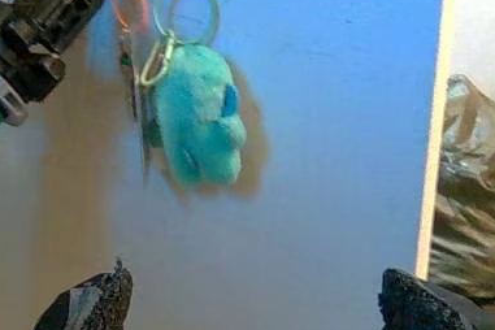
How wide does the hand have to open to take the turquoise plush?
Roughly 5.4 centimeters.
Need the turquoise plush's length.
Roughly 9.4 centimeters.
How far is the turquoise plush from where the picture was taken?
Roughly 33.8 centimeters.
